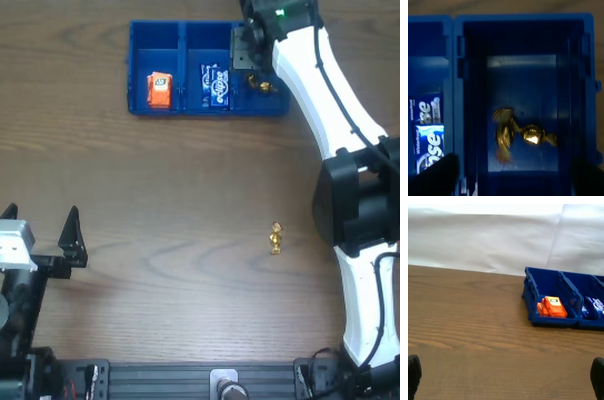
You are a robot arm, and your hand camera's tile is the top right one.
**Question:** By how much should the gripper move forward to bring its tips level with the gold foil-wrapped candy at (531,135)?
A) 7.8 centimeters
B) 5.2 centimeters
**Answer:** A)

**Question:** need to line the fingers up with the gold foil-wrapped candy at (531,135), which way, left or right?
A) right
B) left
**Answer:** A)

